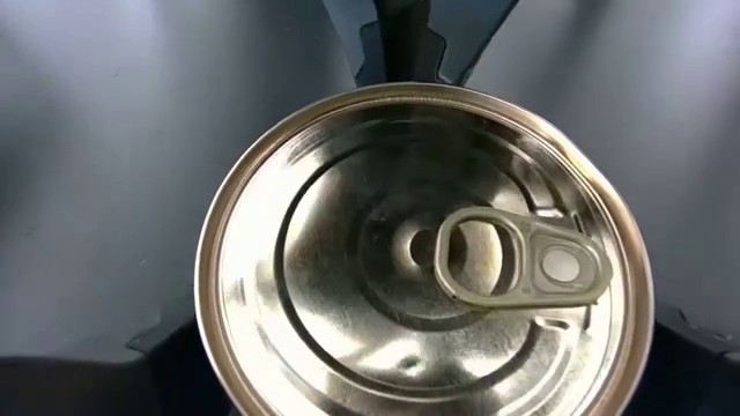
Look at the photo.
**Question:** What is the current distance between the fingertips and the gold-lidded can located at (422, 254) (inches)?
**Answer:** 1.4

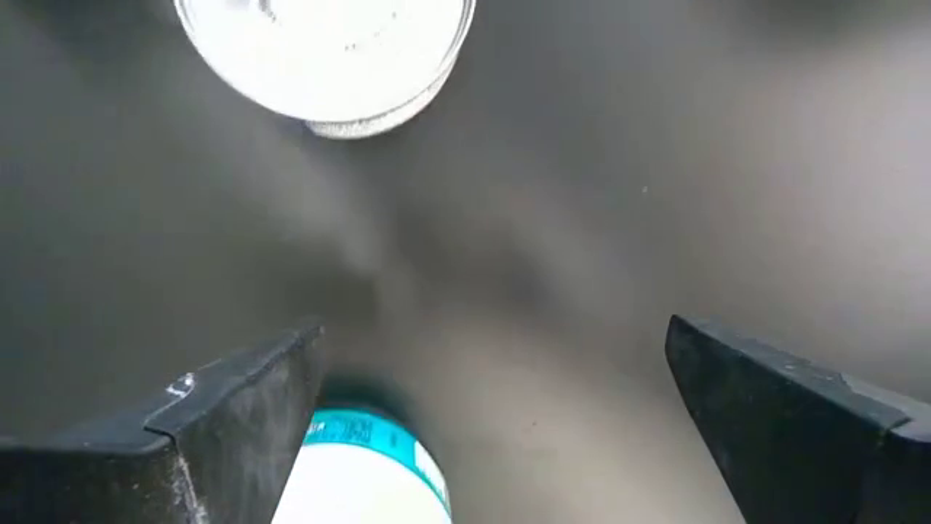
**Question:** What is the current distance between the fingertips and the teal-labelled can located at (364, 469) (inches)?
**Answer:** 2.6

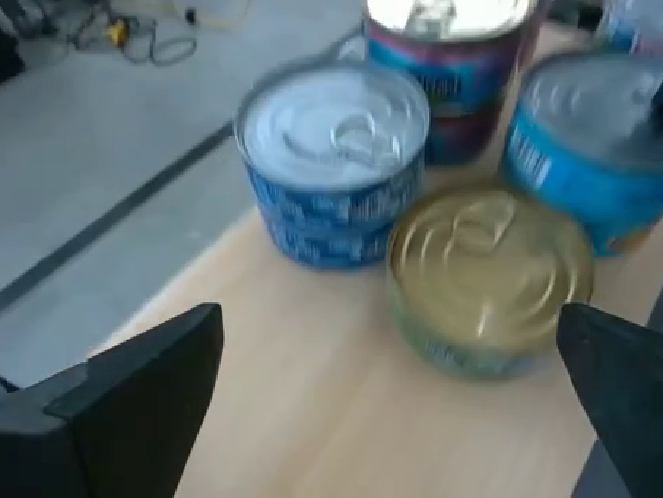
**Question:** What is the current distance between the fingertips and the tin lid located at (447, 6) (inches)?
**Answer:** 6.9

